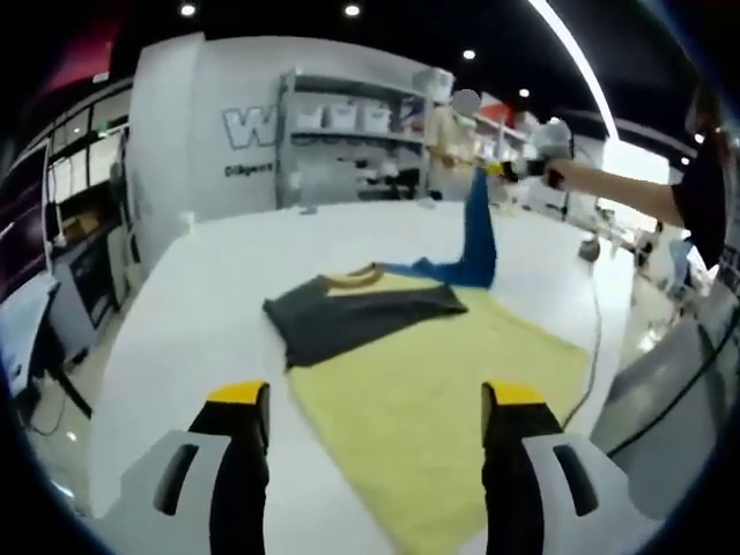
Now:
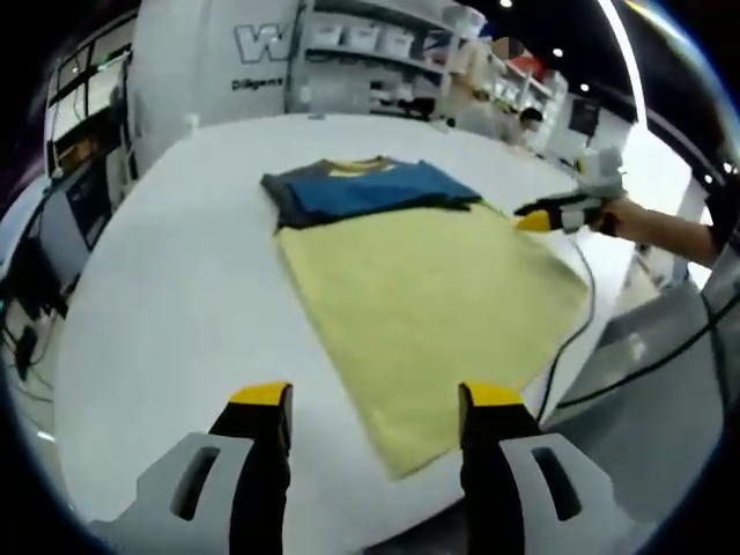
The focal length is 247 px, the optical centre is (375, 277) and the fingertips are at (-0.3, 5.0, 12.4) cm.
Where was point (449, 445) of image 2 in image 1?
[468, 535]
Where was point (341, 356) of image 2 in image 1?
[363, 487]
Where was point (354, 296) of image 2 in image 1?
[367, 433]
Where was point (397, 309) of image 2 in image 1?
[407, 438]
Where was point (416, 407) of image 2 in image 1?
[434, 514]
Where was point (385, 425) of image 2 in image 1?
[407, 533]
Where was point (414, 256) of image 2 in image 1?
[417, 380]
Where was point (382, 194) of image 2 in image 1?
[379, 316]
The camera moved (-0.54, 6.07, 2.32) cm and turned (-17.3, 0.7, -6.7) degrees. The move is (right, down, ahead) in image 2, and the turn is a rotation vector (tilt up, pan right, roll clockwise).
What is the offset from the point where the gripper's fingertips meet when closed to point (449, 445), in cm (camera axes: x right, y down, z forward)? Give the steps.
In image 1: (468, 535)
Lens distortion: too large to triangulate
Depth by eye: about 13.0 cm
Right of the camera: about 4.8 cm
Down from the camera: about 11.1 cm
Offset = (right, down, depth) - fingertips = (4.8, 11.1, 13.0) - (-0.3, 5.0, 12.4) = (5.1, 6.1, 0.6) cm
Would the fingertips close on that exact spot? no
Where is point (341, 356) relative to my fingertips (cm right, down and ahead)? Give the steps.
In image 1: (363, 487)
Lens distortion: too large to triangulate
Depth by eye: about 16.7 cm
Right of the camera: about -2.4 cm
Down from the camera: about 5.6 cm
Offset = (right, down, depth) - fingertips = (-2.4, 5.6, 16.7) - (-0.3, 5.0, 12.4) = (-2.1, 0.6, 4.3) cm
Would the fingertips close on that exact spot? no
